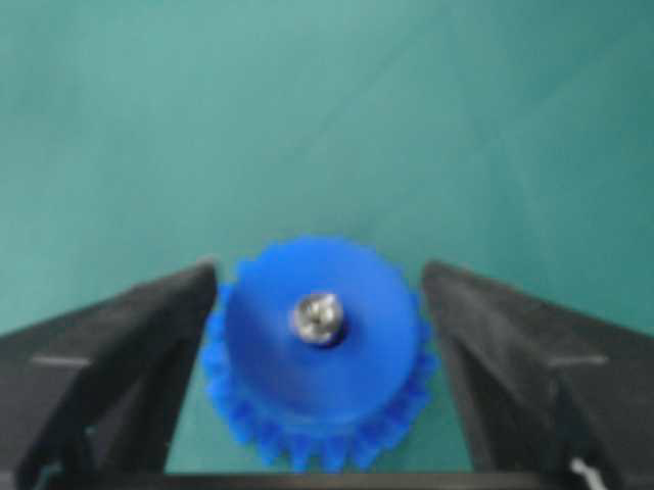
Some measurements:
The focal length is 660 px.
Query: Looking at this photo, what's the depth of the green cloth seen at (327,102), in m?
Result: 0.248 m
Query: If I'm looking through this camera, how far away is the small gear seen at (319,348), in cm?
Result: 16.4 cm
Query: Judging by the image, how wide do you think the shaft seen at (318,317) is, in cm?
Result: 1.3 cm
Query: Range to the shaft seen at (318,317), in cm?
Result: 16.1 cm
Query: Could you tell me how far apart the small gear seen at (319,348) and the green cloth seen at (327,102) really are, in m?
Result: 0.117 m
